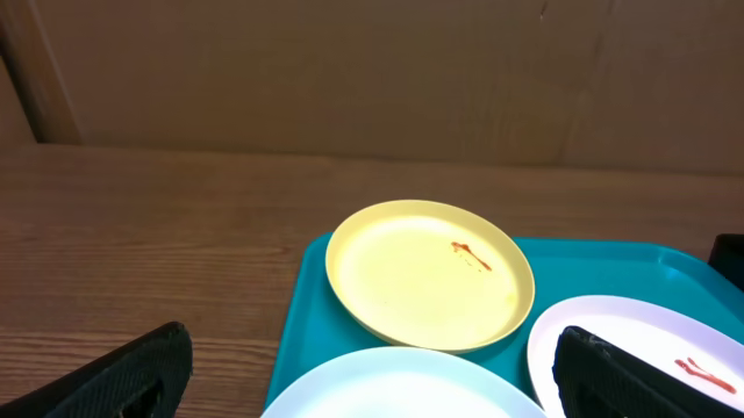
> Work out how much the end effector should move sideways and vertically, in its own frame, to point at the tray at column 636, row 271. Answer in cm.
Move the gripper 27.4cm right and 15.8cm down.
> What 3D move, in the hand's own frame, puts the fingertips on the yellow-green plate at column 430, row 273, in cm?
It's 5.4cm right, 14.2cm down and 22.9cm forward.
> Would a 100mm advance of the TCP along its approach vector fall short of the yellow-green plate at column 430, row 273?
Yes
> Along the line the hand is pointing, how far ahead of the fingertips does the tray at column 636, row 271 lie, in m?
Something like 0.254m.
